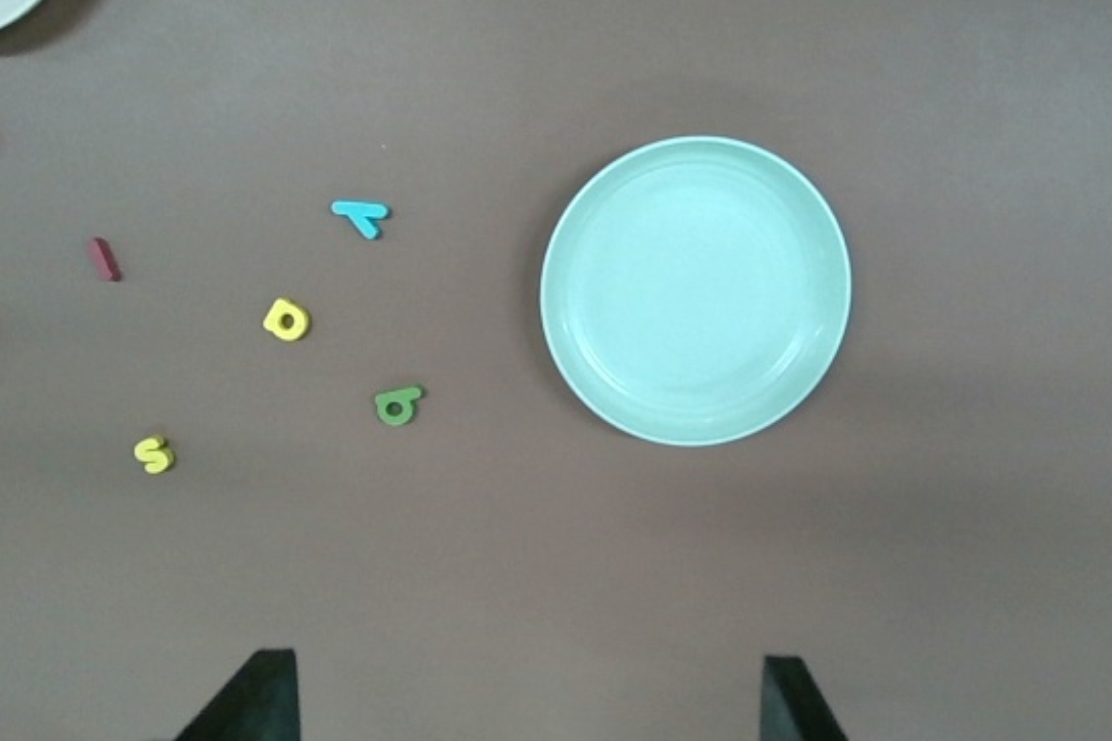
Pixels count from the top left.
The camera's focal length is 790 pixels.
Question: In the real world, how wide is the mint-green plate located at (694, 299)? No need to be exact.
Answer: Just about 20 centimetres.

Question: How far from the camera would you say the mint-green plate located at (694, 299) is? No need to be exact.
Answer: Depth: 53 centimetres.

